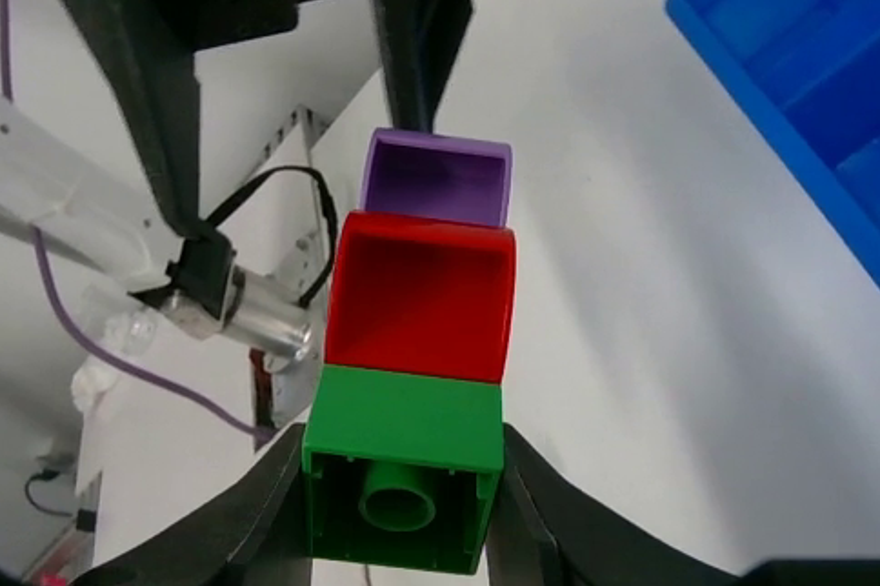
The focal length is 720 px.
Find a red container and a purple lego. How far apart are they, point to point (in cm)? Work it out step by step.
Red container: pixel (422, 286), depth ≈ 12.7 cm
Purple lego: pixel (422, 173), depth ≈ 14.5 cm
Gap in the image plane ≈ 2.4 cm
Depth gap = 14.5 - 12.7 = 1.8 cm
Straight-line distance = sqrt(gap in the image plane^2 + depth gap^2) = sqrt(2.4^2 + 1.8^2) = 3.0 cm
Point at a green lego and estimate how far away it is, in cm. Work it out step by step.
Position in the image: (402, 446)
Edges: (303, 458), (498, 481)
Size in pixels = sqrt((498 - 303)^2 + (481 - 458)^2) = 196 px
Real size ≈ 3.1 cm
Distance from the camera = focal length * real size / size in pixels = 720 * 3.1 / 196 = 11.4 cm
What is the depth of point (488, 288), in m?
0.126
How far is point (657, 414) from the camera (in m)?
0.381
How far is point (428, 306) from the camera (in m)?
0.127
